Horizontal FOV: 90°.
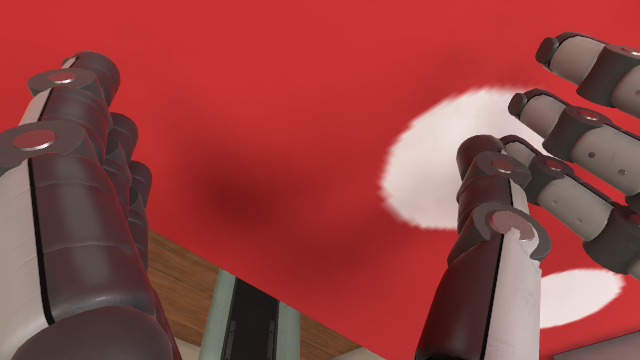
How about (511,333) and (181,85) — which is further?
(181,85)

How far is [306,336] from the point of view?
2.050m

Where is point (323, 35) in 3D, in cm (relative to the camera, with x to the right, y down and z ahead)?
(0.2, -6.8, 15.1)

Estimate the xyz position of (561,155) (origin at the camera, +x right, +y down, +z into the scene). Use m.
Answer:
(0.092, -0.009, 0.123)

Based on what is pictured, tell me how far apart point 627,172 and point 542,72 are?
0.084 metres

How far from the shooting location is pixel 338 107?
17.5 centimetres

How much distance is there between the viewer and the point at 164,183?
205 mm

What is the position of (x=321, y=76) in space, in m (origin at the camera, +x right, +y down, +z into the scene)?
(0.001, -0.053, 0.164)

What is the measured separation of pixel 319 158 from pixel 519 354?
0.483 ft

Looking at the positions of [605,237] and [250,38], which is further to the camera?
[250,38]

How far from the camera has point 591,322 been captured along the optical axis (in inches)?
13.85

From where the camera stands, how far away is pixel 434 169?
0.675 ft

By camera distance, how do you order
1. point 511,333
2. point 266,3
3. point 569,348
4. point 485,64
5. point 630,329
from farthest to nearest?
point 569,348, point 630,329, point 485,64, point 266,3, point 511,333

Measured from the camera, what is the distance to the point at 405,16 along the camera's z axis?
147 millimetres

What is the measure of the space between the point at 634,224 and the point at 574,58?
61mm

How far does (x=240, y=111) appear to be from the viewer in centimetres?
17.5

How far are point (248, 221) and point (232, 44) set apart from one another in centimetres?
12.2

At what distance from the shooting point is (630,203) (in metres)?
0.106

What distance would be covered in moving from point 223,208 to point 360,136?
0.347ft

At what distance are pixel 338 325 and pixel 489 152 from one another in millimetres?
270

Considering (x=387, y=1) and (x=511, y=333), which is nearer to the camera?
(x=511, y=333)

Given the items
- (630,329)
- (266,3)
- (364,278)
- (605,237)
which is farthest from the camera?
(630,329)

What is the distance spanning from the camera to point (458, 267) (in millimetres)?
83
